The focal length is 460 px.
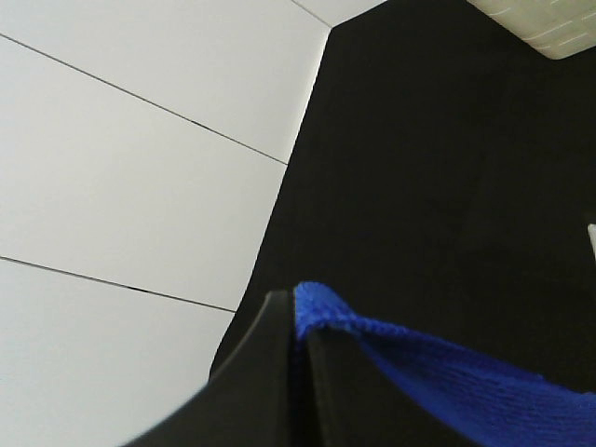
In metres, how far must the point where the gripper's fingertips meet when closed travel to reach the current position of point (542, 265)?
0.56

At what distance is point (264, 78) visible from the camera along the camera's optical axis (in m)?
1.18

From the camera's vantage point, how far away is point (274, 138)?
123.0 centimetres

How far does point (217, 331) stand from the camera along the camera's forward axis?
117.7 cm

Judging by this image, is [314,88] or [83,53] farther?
[314,88]

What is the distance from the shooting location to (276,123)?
4.010 feet

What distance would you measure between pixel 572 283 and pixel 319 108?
77.9cm

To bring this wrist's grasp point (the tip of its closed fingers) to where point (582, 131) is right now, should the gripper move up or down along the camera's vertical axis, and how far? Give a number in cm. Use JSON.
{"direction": "up", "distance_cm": 12.5}

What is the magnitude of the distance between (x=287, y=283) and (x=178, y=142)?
41.8 centimetres

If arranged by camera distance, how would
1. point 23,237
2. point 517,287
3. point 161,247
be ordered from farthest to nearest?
point 161,247
point 23,237
point 517,287

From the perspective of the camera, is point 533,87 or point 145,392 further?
point 145,392

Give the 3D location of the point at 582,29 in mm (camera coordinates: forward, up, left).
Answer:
(609, 229, -376)

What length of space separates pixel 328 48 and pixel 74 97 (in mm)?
653

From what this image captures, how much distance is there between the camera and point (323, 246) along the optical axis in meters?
0.99

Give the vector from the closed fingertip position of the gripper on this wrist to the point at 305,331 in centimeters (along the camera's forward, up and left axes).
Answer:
(-2.5, 0.5, -0.2)

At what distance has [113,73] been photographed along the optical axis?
3.254 feet

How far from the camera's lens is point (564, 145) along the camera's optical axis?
0.62 meters

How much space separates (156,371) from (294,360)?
1107 mm

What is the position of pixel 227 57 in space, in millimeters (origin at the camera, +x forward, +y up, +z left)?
(1113, 352, 165)

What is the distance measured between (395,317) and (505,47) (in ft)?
1.55

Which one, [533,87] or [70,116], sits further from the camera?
[70,116]

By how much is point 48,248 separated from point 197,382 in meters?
0.48

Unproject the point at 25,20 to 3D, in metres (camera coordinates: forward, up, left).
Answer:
(0.903, 0.357, 0.527)

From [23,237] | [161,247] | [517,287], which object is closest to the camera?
[517,287]

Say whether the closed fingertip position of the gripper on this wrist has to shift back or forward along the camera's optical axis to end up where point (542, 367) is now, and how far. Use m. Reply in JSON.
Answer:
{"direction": "forward", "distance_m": 0.420}

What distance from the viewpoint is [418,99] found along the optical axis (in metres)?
0.88

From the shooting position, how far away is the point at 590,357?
50.5 cm
